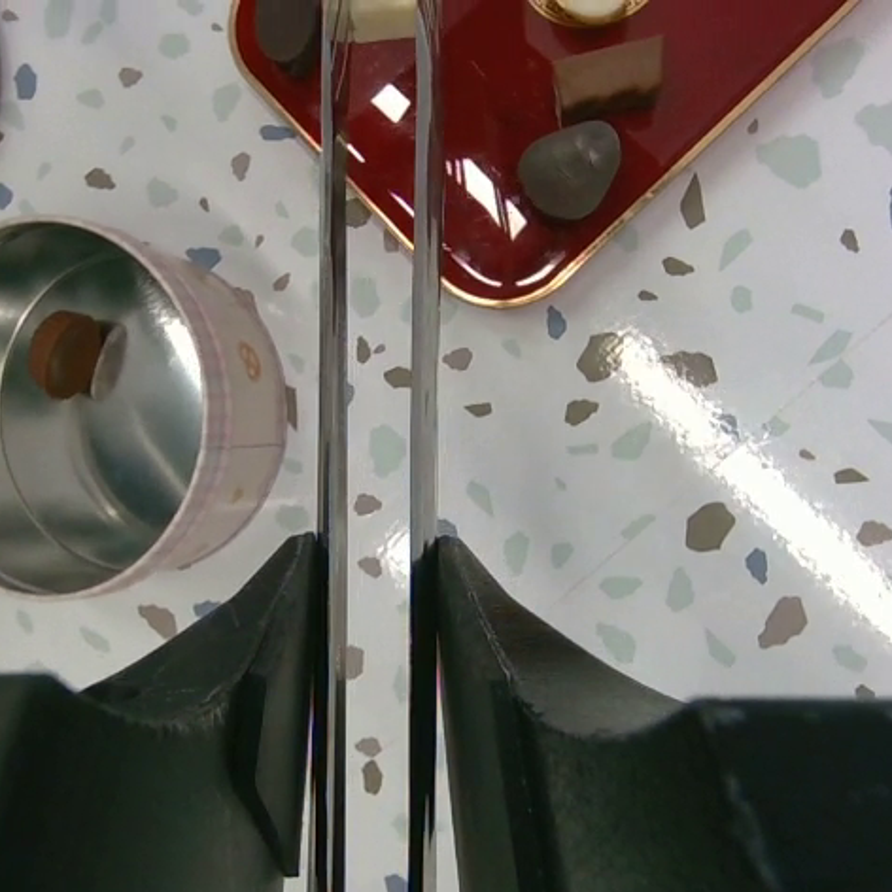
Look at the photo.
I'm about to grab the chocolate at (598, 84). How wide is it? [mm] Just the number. 20
